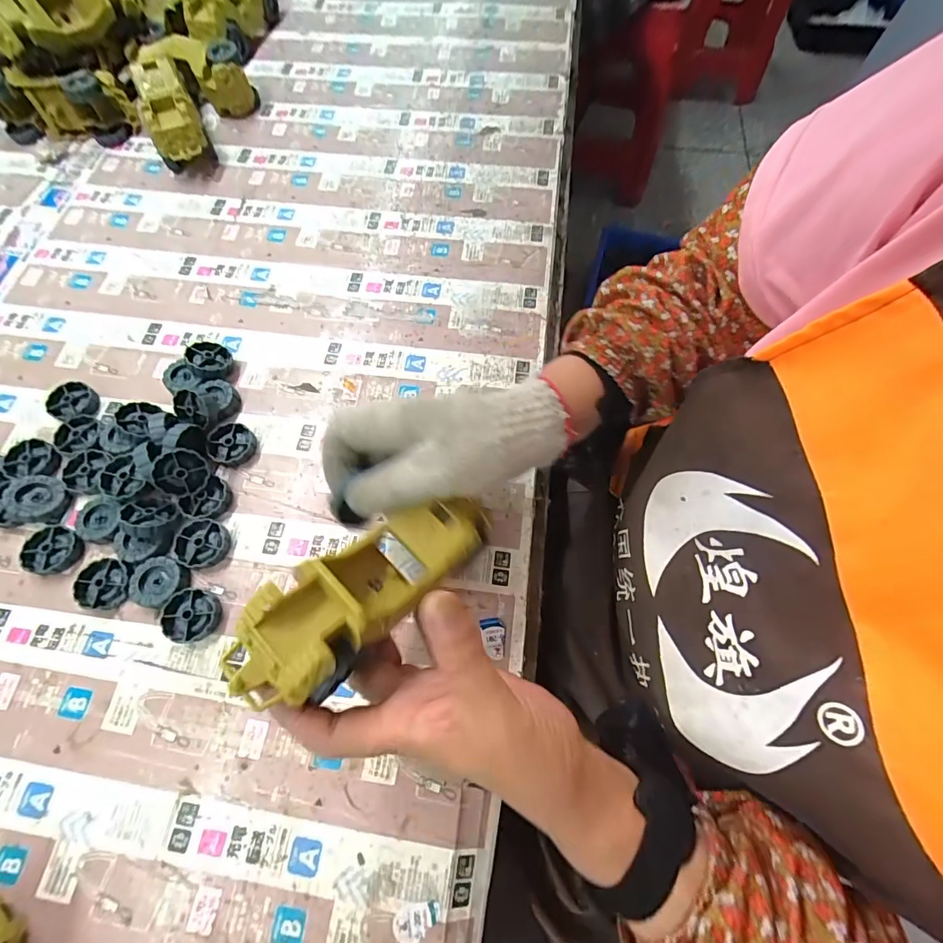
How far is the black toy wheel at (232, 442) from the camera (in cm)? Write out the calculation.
Edge pixels: (207, 445), (258, 445)
Actual span: about 4.6 cm
Span in pixels = 258 - 207 = 51 px
Focal length: about 440 px
Depth = focal length * actual span / span in pixels = 440 * 4.6 / 51 = 39.7 cm
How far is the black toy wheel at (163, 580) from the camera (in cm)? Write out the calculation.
Edge pixels: (129, 583), (190, 583)
Actual span: about 4.8 cm
Span in pixels = 190 - 129 = 61 px
Depth = focal length * actual span / span in pixels = 440 * 4.8 / 61 = 34.6 cm
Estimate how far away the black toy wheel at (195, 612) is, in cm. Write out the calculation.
Edge pixels: (160, 616), (223, 615)
Actual span: about 4.8 cm
Span in pixels = sqrt((223 - 160)^2 + (616 - 615)^2) = 63 px
Depth = focal length * actual span / span in pixels = 440 * 4.8 / 63 = 33.5 cm
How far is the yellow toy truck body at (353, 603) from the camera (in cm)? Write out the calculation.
Edge pixels: (255, 708), (472, 500)
Actual span: about 17.5 cm
Span in pixels = sqrt((472 - 255)^2 + (708 - 500)^2) = 301 px
Depth = focal length * actual span / span in pixels = 440 * 17.5 / 301 = 25.6 cm
